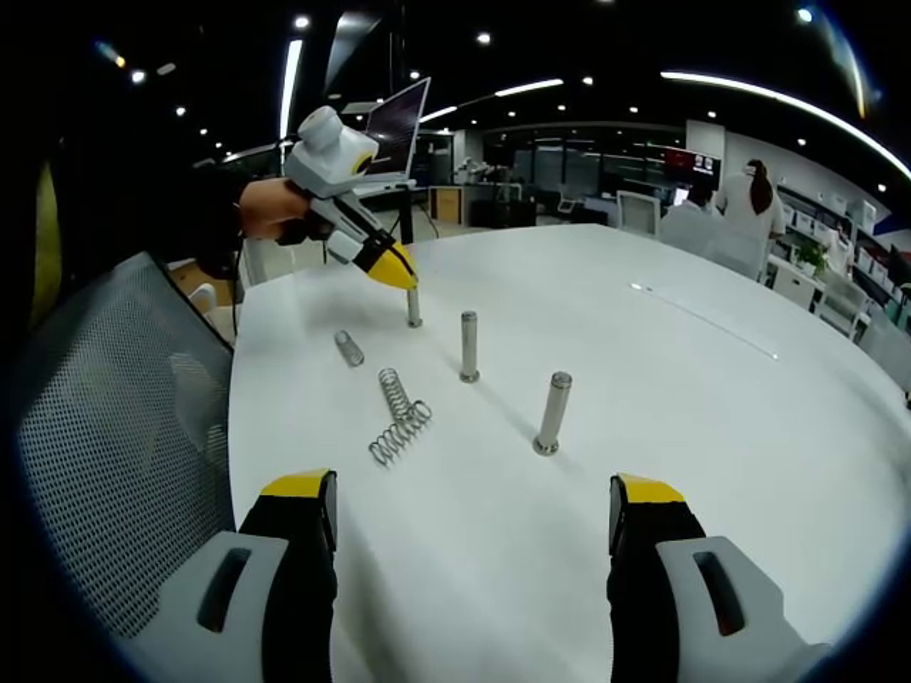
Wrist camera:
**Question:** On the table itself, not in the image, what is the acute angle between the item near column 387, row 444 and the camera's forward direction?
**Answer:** 36°.

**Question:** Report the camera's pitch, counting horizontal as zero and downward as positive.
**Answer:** 31°.

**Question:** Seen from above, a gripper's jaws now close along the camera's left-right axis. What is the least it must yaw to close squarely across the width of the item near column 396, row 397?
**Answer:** 23°.

